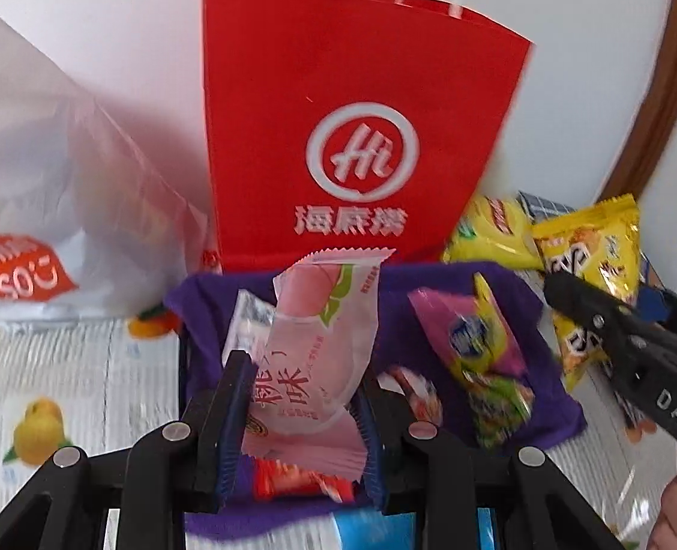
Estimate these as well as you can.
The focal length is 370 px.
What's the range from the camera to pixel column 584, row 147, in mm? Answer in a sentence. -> In camera coordinates, pixel column 584, row 147 has a depth of 478 millimeters.
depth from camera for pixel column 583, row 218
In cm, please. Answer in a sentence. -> Pixel column 583, row 218 sits 14.8 centimeters from the camera.
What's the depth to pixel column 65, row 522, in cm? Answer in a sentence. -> Seen from the camera, pixel column 65, row 522 lies at a depth of 4.0 centimeters.
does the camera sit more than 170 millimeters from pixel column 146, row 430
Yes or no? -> yes
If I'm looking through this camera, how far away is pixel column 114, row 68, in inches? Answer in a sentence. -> The z-distance from the camera to pixel column 114, row 68 is 10.0 inches.
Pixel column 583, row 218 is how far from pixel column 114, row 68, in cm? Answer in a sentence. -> The real-world distance between pixel column 114, row 68 and pixel column 583, row 218 is approximately 37.6 centimeters.
